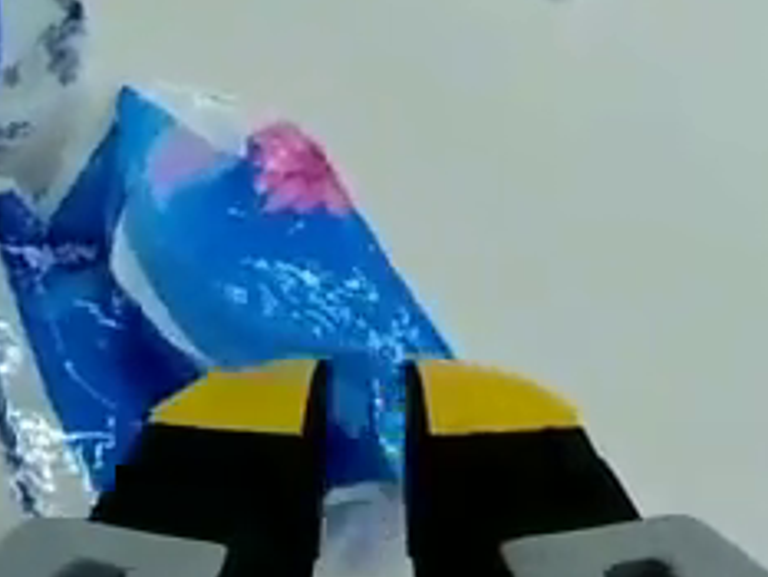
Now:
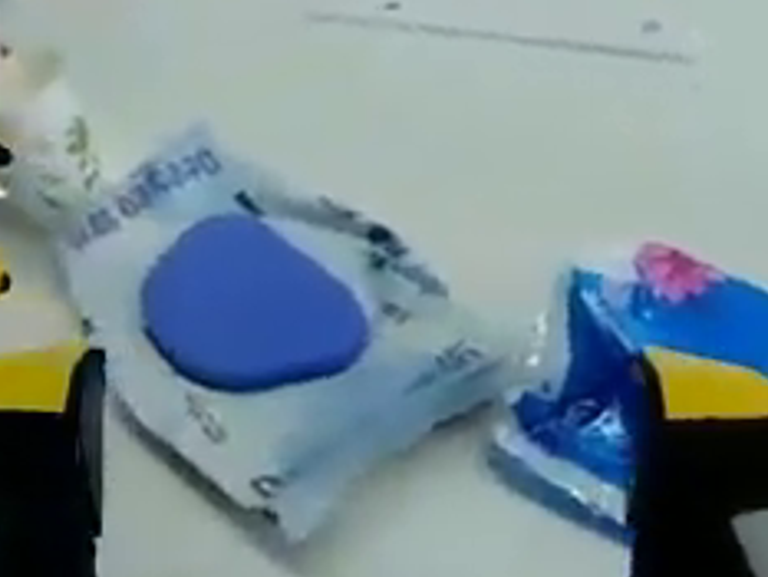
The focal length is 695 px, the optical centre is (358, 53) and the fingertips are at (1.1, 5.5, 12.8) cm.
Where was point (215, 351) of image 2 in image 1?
out of view
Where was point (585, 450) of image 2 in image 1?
[36, 296]
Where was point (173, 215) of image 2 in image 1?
out of view
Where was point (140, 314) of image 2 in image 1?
out of view
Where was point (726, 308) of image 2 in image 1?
[320, 242]
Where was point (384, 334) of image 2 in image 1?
out of view
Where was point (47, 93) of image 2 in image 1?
out of view
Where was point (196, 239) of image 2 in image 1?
out of view
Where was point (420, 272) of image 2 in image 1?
[68, 53]
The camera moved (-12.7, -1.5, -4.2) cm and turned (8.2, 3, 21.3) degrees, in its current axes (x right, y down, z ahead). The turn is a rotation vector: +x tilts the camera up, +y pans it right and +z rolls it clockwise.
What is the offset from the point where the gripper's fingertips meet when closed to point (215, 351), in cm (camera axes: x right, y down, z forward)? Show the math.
Same point in image 1: out of view, so can't triangulate
Depth: about 23.9 cm
Right of the camera: about -5.3 cm
Down from the camera: about 11.1 cm
From the fingertips = (right, down, depth) - fingertips = (-5.3, 11.1, 23.9) - (1.1, 5.5, 12.8) = (-6.4, 5.6, 11.1) cm
If I closed now, would that point be between the fingertips? no
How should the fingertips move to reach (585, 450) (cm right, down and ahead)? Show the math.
Same point in image 1: (36, 296)
Lens distortion: too large to triangulate
Depth: about 18.3 cm
Right of the camera: about 7.1 cm
Down from the camera: about 12.4 cm
From the fingertips = (right, down, depth) - fingertips = (7.1, 12.4, 18.3) - (1.1, 5.5, 12.8) = (6.0, 6.9, 5.5) cm
If I closed now, would that point be between the fingertips? no
